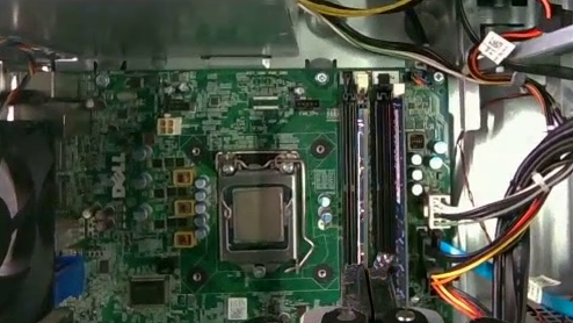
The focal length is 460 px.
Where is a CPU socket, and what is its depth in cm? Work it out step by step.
Location: (261, 184)
Endpoints: (259, 152), (259, 273)
Span in the image = 273 - 152 = 121 px
Real span ~ 7.2 cm
Distance = focal length * real span / span in the image = 460 * 7.2 / 121 = 27.4 cm
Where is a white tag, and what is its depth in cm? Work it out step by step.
Location: (495, 48)
Endpoints: (484, 40), (507, 55)
Span in the image = sqrt((507 - 484)**2 + (55 - 40)**2) = 27 px
Real span ~ 1.3 cm
Distance = focal length * real span / span in the image = 460 * 1.3 / 27 = 22.1 cm
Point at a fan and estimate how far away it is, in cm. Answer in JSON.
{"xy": [11, 155], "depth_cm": 19.8}
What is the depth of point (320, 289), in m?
0.279
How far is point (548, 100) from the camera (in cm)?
26.0
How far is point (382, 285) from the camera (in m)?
0.140
